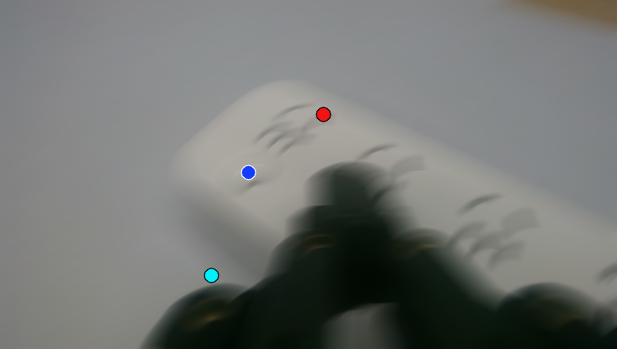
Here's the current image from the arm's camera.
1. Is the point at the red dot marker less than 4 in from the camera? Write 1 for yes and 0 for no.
0
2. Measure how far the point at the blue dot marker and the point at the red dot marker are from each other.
around 1.7 in
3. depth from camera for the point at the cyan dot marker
around 5.2 in
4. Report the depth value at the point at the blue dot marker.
around 4.8 in
